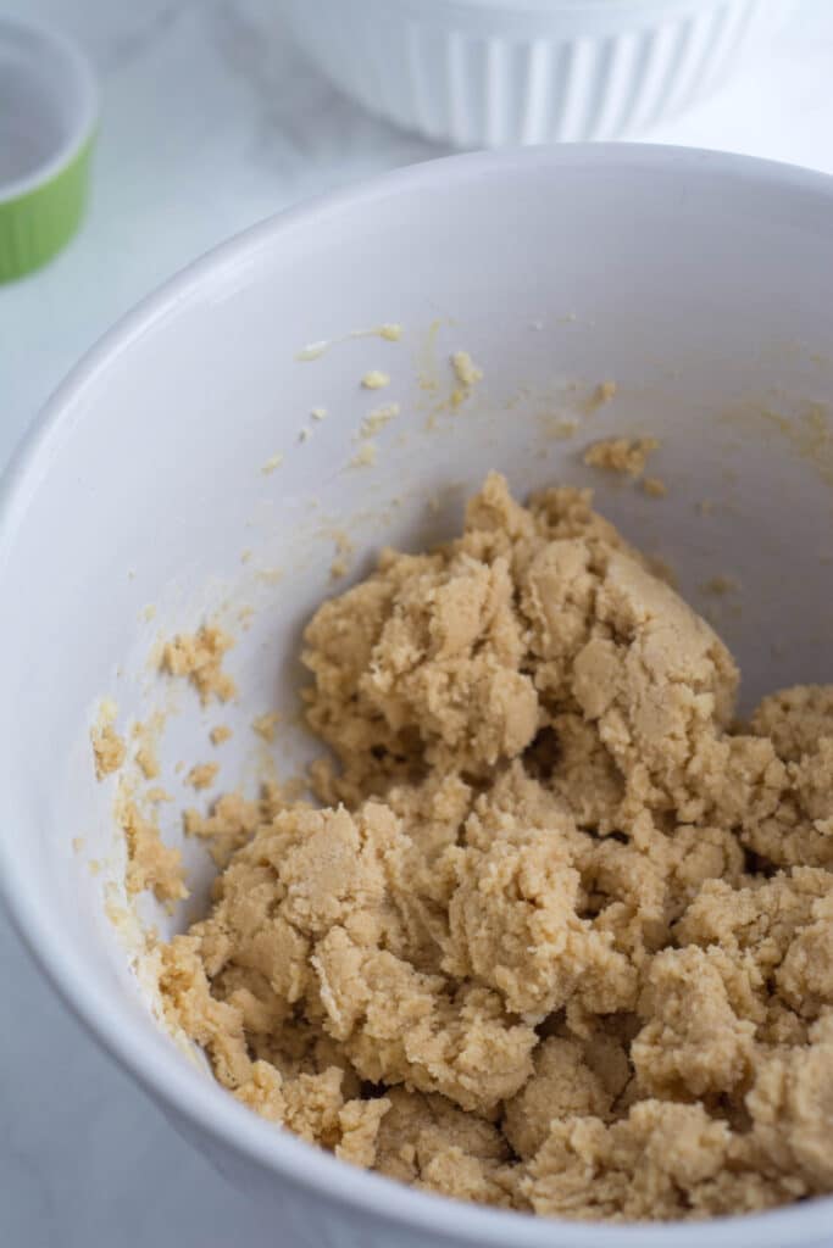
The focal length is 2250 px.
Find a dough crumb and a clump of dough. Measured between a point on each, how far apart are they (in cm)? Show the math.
Dough crumb: pixel (149, 856), depth ≈ 51.7 cm
Clump of dough: pixel (201, 662), depth ≈ 54.8 cm
Difference across the image ≈ 4.5 cm
Depth difference = 54.8 − 51.7 = 3.1 cm
Straight-line distance = √(difference across the image² + depth difference²) = √(4.5² + 3.1²) = 5.5 cm
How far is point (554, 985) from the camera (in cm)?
49.6
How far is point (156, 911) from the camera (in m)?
0.520
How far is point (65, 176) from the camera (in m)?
0.660
